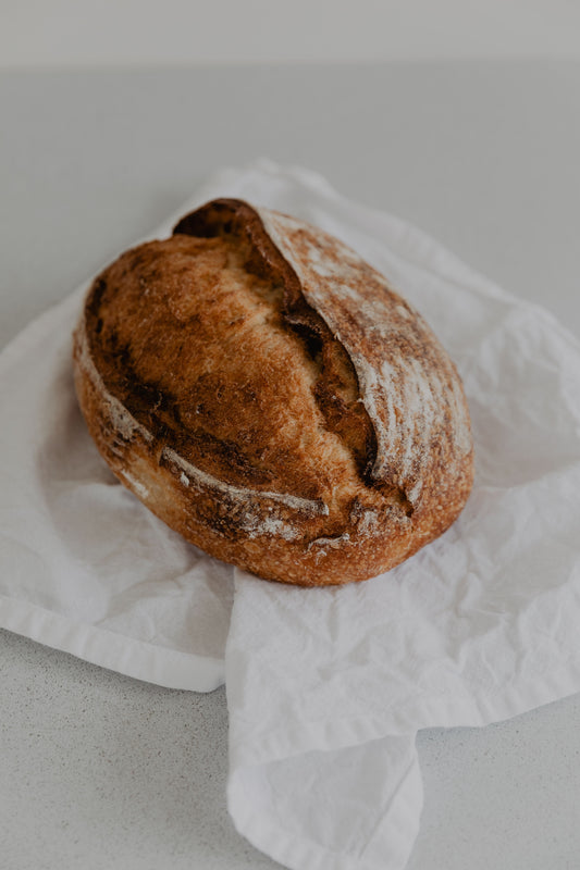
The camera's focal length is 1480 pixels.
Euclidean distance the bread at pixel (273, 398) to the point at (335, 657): 5.3 inches
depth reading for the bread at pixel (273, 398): 29.6 inches
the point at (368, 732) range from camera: 28.2 inches
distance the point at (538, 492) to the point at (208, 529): 7.3 inches
